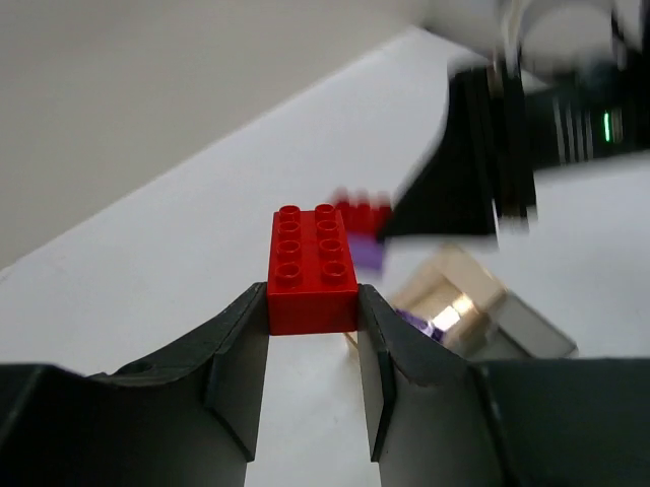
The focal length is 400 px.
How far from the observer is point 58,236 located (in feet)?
1.951

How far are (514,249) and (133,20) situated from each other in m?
0.559

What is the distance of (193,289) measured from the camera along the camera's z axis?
20.39 inches

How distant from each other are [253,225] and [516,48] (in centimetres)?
42.6

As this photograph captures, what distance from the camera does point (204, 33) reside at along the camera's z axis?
556mm

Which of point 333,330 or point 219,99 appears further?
point 219,99

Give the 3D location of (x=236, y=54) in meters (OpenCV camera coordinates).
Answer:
(-0.141, -0.299, 0.605)

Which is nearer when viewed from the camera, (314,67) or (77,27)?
(77,27)

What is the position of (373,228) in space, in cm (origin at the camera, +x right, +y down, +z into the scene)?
(3.1, -1.4, 27.4)

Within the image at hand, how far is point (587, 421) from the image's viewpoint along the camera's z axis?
3.0 centimetres

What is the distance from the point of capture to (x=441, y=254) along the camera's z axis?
0.441 metres

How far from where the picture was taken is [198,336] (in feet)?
0.312

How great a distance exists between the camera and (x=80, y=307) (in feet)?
1.701

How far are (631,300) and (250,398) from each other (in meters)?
0.505

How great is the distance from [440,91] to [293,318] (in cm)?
67.6

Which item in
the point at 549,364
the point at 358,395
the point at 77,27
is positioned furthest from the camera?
the point at 77,27

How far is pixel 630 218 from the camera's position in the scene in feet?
1.692

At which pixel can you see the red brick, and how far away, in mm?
(312, 259), 153 mm
